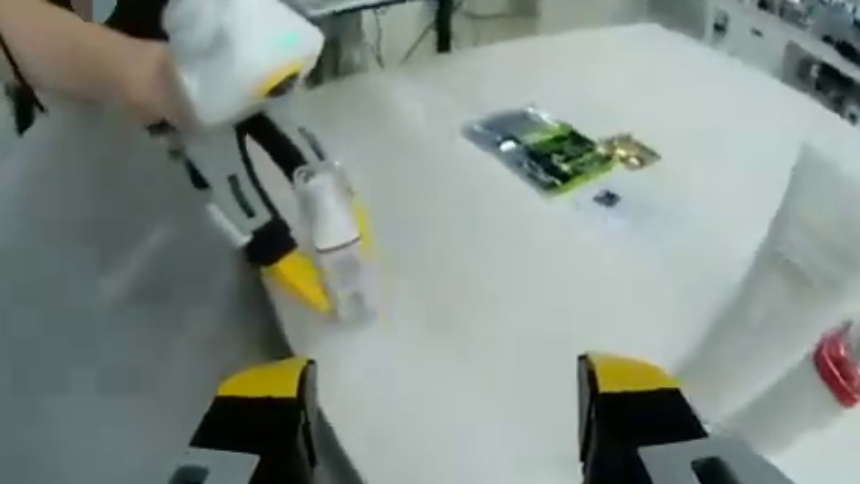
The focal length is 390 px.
The small white bottle at pixel (325, 191) measures 1.1in across.
The estimated depth of the small white bottle at pixel (325, 191) from the camera is 7.8in.
